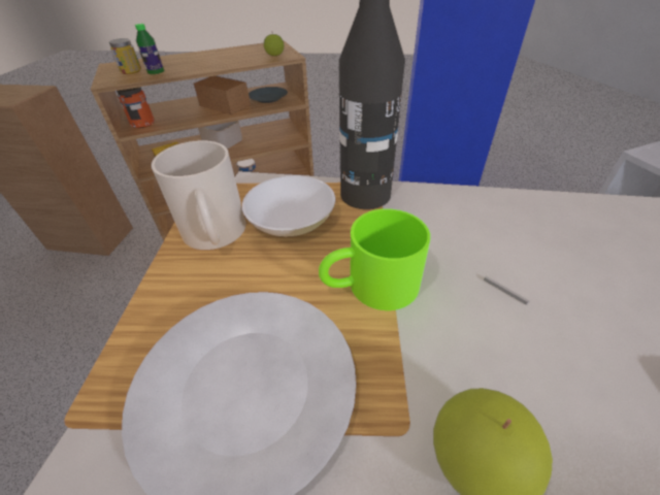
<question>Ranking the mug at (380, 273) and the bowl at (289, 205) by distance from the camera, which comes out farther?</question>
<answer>The bowl, by depth.</answer>
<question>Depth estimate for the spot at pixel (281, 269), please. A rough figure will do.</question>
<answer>About 419 mm.</answer>
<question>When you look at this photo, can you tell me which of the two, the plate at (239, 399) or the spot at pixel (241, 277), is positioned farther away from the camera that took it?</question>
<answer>The spot at pixel (241, 277) is further away.</answer>
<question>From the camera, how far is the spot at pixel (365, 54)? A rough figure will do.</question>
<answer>Somewhere near 369 mm.</answer>
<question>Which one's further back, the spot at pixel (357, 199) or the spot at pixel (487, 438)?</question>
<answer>The spot at pixel (357, 199), it's more distant.</answer>
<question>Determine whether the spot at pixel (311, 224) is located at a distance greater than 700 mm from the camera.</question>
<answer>No.</answer>
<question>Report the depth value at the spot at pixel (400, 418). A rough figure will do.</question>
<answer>The camera is 291 mm from the spot at pixel (400, 418).</answer>
